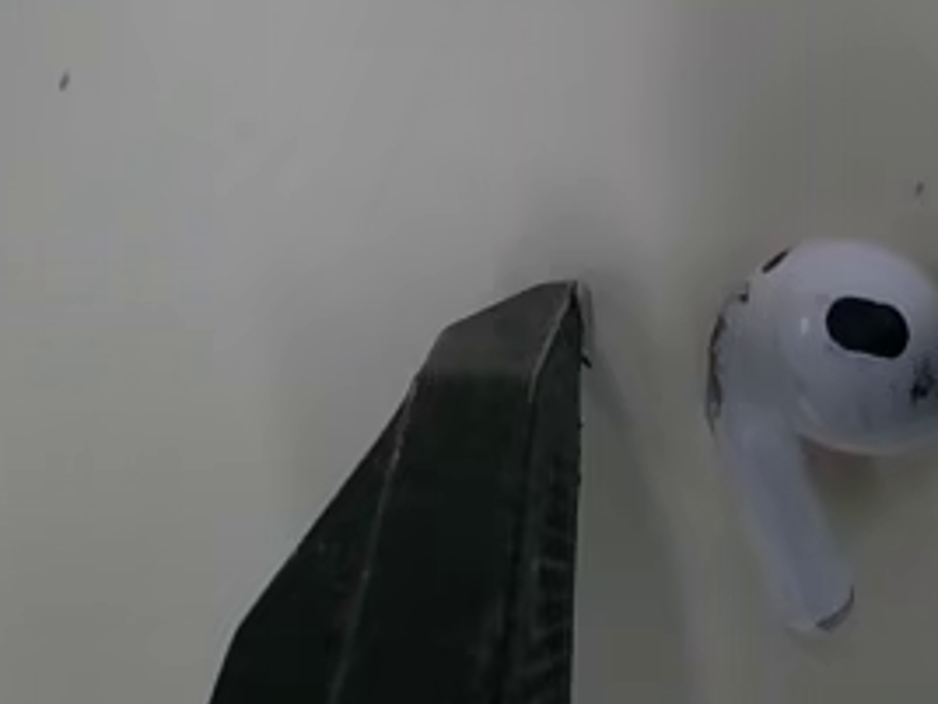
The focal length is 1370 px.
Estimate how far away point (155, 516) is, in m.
0.107
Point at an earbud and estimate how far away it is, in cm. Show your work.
Position in the image: (838, 344)
Edge pixels: (749, 532), (890, 254)
Size in the image = √((890 - 749)² + (532 - 254)²) = 312 px
True size ≈ 2.3 cm
Distance = focal length × true size / size in the image = 1370 × 2.3 / 312 = 10.1 cm
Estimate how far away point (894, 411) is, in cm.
9.9
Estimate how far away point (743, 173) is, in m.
0.102
